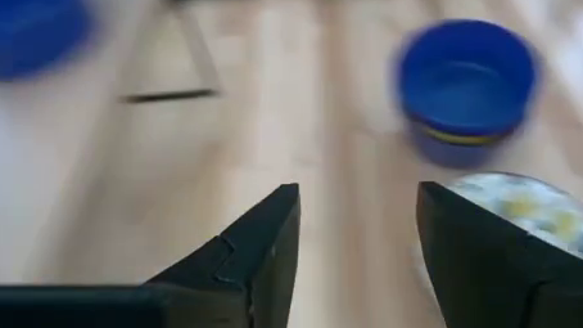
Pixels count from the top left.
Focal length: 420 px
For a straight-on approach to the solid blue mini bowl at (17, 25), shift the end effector 20 cm left and 3 cm up.
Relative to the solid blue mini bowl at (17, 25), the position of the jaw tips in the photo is lower.
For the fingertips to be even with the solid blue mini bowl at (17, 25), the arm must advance 17 cm.
